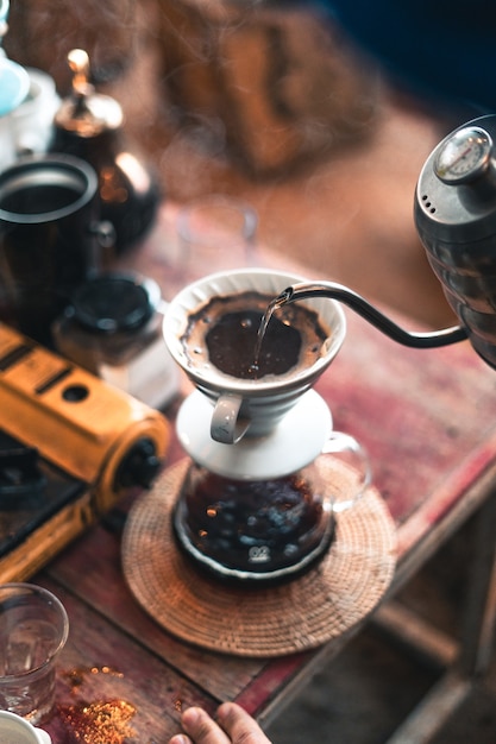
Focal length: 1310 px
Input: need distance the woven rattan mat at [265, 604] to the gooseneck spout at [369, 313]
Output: about 22.5 centimetres
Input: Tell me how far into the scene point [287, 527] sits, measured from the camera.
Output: about 91.0 centimetres
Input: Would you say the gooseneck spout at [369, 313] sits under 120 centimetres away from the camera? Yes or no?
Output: yes
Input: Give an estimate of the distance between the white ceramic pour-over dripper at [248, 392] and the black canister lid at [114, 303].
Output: about 25.7 centimetres
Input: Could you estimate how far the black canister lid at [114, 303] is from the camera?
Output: about 103.1 centimetres
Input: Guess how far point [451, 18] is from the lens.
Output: about 42.9 centimetres
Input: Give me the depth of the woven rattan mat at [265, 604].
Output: about 89.9 centimetres
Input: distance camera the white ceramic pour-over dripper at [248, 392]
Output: about 80.6 centimetres
